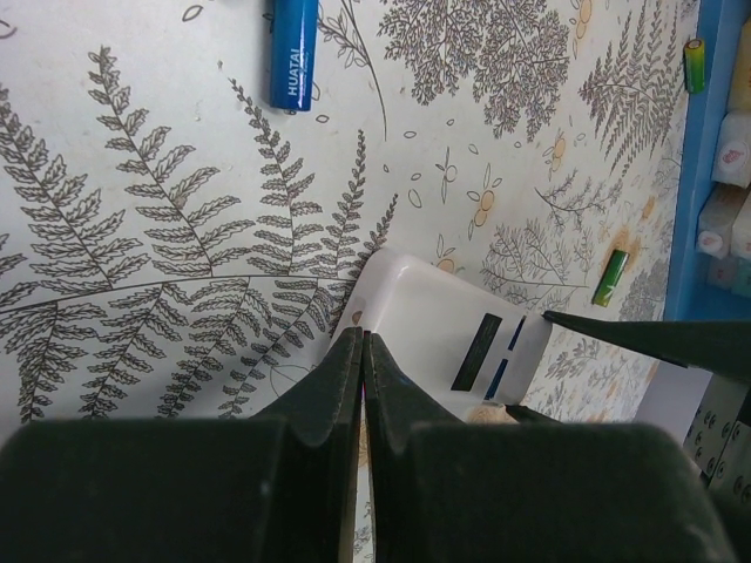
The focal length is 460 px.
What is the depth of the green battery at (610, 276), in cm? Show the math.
Physical size ≈ 4.3 cm
Edges: (598, 305), (622, 251)
Size in the image = √((622 − 598)² + (305 − 251)²) = 59 px
Depth = focal length × physical size ÷ size in the image = 460 × 4.3 ÷ 59 = 33.5 cm
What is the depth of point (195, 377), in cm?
13.0
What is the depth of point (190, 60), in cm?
10.1
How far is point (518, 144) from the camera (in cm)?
20.1
